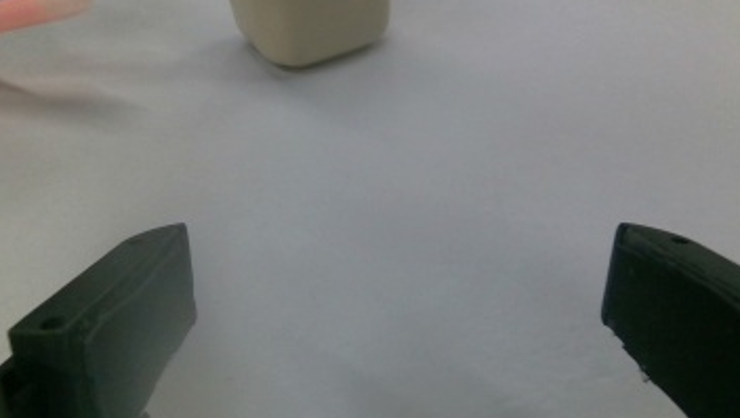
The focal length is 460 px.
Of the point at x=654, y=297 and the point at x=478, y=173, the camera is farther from the point at x=478, y=173.
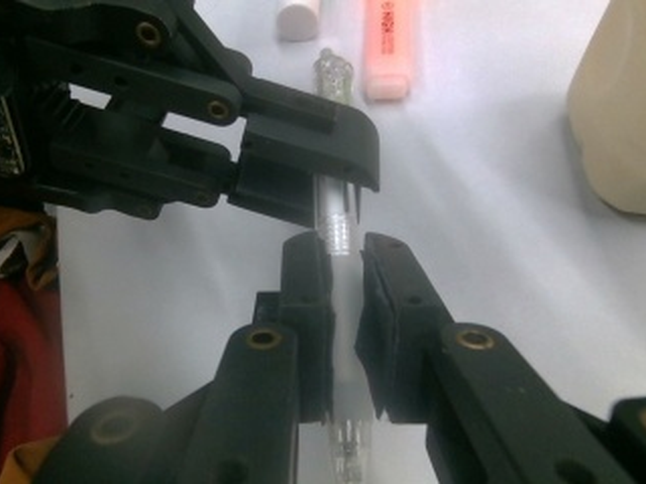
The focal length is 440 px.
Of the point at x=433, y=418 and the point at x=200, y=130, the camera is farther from the point at x=200, y=130.
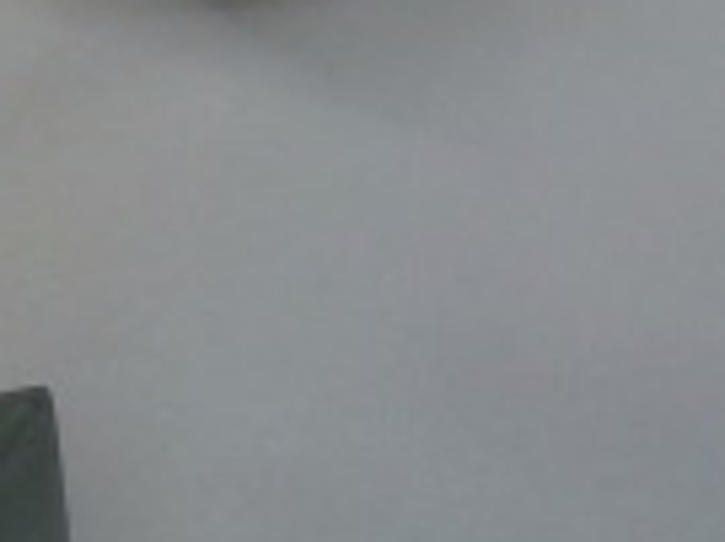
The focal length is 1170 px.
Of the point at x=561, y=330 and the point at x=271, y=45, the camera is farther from the point at x=271, y=45.
